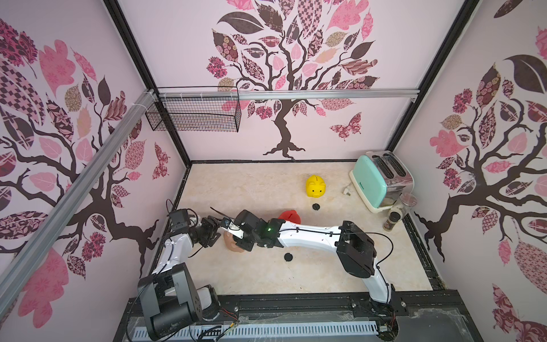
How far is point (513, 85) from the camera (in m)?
0.594
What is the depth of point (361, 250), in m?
0.524
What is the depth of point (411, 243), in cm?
91.7
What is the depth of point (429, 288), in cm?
79.8
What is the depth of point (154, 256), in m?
0.921
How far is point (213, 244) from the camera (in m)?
0.807
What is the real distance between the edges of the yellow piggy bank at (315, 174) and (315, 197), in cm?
11.6
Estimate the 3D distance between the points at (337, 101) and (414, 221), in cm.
71.2
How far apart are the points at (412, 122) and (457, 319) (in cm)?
84.4
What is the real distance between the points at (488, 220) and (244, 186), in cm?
97.7
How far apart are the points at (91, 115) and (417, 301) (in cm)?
128.6
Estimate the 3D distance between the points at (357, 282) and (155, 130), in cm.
103.9
